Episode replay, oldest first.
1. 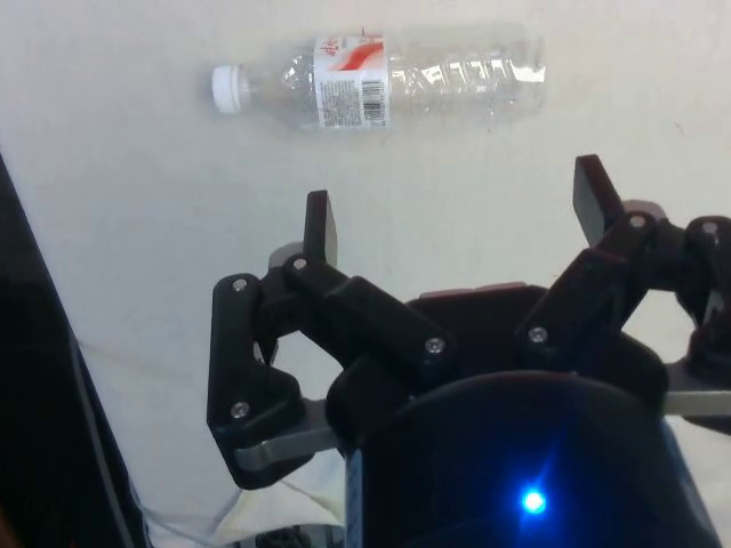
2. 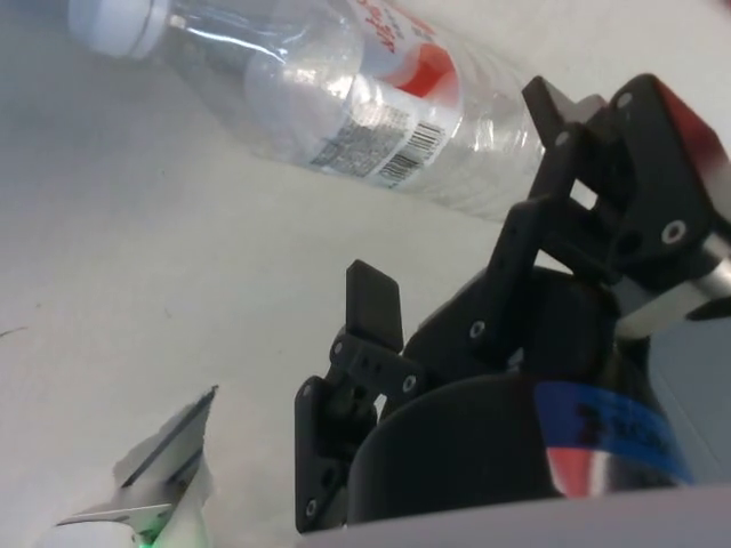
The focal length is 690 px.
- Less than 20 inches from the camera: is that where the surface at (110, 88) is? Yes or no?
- Yes.
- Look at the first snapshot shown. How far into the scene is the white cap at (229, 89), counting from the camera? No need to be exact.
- Looks like 19 inches.
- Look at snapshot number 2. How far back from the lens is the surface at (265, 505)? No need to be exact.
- I'd say 29 inches.
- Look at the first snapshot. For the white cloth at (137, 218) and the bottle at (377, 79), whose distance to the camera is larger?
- The white cloth is the farther one.
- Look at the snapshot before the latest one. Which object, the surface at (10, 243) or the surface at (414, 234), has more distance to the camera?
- The more distant is the surface at (10, 243).
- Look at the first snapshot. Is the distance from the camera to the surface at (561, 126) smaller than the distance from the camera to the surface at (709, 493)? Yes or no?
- Yes.
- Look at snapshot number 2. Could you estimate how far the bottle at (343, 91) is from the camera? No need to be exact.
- The camera is 9 inches from the bottle at (343, 91).
